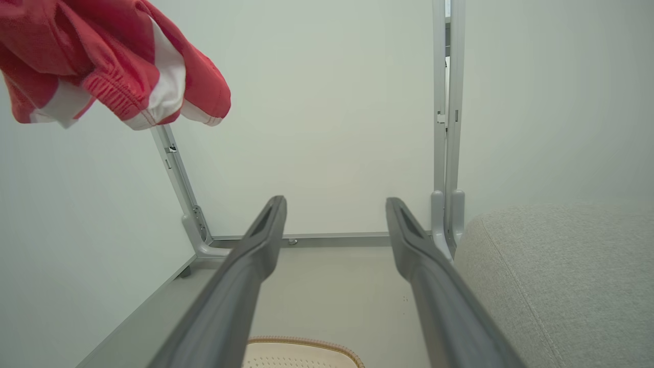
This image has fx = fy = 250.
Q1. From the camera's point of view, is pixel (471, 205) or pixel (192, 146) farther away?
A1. Pixel (192, 146)

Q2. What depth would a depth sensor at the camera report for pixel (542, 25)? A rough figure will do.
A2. Roughly 628 mm

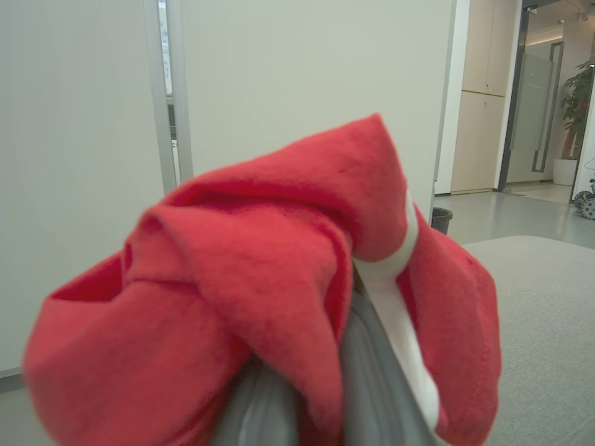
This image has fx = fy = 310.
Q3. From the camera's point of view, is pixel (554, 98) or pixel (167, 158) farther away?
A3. Pixel (554, 98)

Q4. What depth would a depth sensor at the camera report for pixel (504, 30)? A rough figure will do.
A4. Roughly 3412 mm

